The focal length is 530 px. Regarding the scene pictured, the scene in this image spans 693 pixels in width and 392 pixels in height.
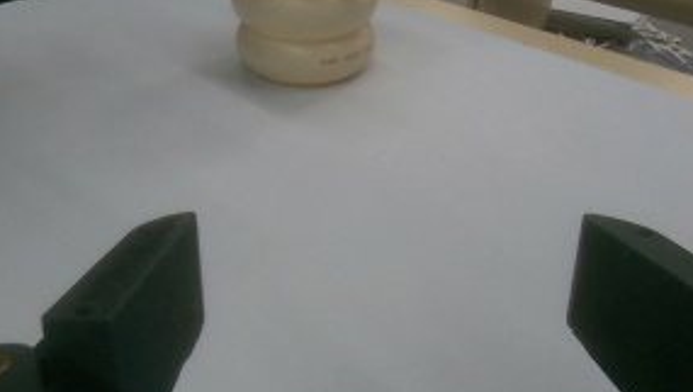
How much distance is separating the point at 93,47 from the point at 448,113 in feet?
0.934

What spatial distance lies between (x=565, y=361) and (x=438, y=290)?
0.058m

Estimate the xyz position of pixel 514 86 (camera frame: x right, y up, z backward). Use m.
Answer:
(0.122, 0.080, -0.389)

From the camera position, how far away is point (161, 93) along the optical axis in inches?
14.36

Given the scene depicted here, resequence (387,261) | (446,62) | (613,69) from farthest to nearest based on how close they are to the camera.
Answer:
(613,69) → (446,62) → (387,261)

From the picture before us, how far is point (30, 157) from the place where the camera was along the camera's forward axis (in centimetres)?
30.3

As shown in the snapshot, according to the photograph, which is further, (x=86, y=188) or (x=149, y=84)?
(x=149, y=84)

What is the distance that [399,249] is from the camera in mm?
255

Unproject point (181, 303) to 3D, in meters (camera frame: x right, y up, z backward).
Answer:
(-0.028, -0.018, -0.090)

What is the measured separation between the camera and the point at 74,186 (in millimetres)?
284

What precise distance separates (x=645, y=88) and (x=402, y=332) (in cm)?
29.6

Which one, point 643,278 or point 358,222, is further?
point 358,222

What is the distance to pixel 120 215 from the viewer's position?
268 millimetres

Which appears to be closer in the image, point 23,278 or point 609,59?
point 23,278

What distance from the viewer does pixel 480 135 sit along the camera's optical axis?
1.106 ft

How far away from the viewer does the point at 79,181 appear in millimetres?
288

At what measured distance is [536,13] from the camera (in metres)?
2.148

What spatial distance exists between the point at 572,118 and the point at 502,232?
136 mm

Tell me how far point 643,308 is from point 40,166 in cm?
30.8

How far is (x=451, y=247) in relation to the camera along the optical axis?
257 millimetres

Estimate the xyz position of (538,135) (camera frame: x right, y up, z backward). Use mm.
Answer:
(122, 39, -339)

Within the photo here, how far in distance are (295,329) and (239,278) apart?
3.8 centimetres

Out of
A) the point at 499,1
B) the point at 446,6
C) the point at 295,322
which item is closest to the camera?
the point at 295,322
